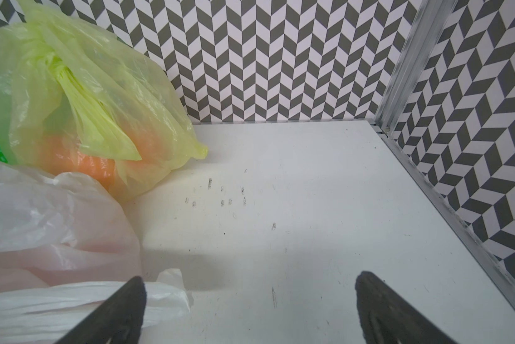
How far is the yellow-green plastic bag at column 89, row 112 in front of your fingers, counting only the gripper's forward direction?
141 mm

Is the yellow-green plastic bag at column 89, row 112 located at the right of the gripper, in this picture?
nope

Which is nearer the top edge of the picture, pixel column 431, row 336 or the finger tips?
the finger tips

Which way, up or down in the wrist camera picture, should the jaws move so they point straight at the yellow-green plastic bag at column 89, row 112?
up

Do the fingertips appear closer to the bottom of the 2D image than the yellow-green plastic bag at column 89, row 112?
yep

